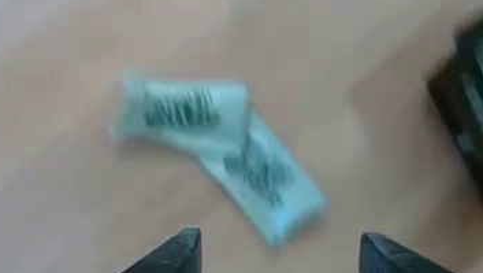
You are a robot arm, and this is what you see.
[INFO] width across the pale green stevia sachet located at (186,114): 3.1 centimetres
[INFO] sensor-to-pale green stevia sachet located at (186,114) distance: 20.5 centimetres
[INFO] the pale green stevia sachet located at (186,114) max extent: 5.7 centimetres
